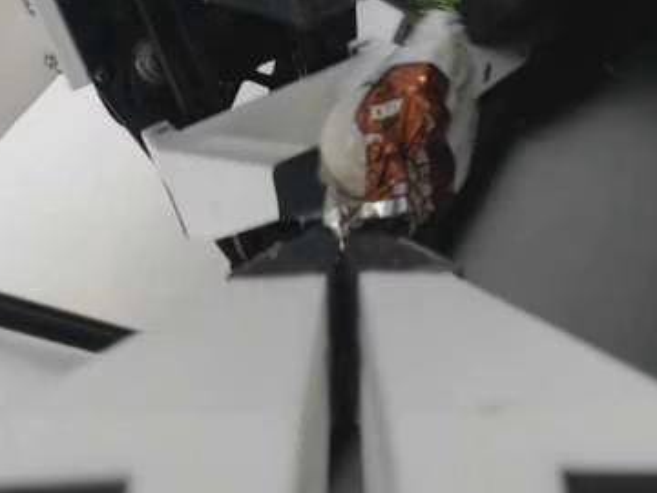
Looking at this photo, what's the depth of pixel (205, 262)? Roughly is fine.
0.95 m
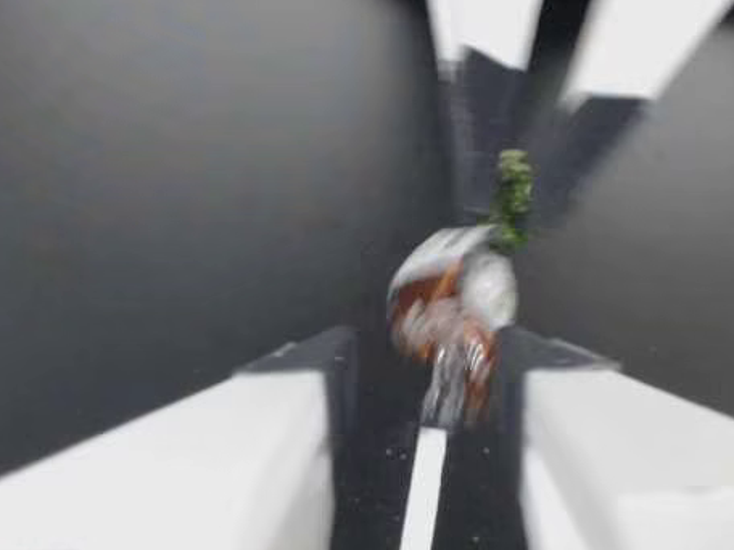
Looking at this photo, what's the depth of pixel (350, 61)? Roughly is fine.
0.48 m
